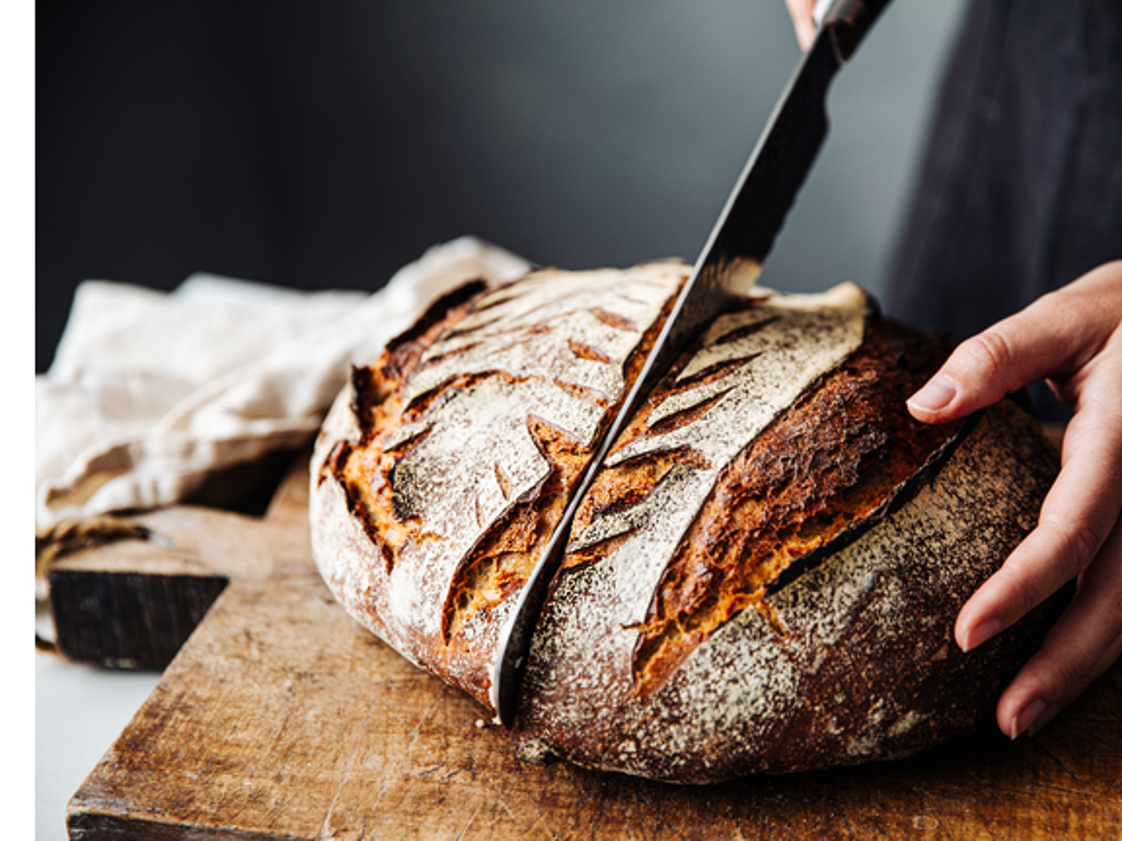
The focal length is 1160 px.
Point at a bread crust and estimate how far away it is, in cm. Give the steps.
Position in the image: (686, 532)
Edge pixels: (318, 474), (1060, 596)
Span in pixels = sqrt((1060 - 318)^2 + (596 - 474)^2) = 752 px
Real span ≈ 26.0 cm
Depth = focal length * real span / span in pixels = 1160 * 26.0 / 752 = 40.1 cm
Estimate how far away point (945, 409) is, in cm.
41.4
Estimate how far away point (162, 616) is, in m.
0.55
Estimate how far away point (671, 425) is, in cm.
41.4
